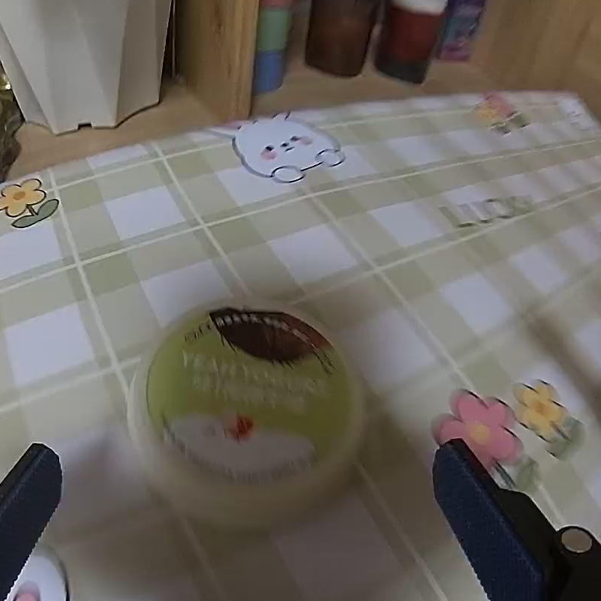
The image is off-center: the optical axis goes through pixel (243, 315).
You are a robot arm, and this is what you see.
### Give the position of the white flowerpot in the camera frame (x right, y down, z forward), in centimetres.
(-10.9, -19.1, 24.6)

